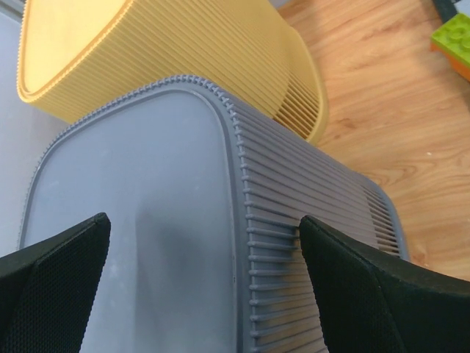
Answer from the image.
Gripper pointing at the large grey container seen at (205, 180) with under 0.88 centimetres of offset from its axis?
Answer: No.
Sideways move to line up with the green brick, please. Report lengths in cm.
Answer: Roughly 24.7 centimetres right.
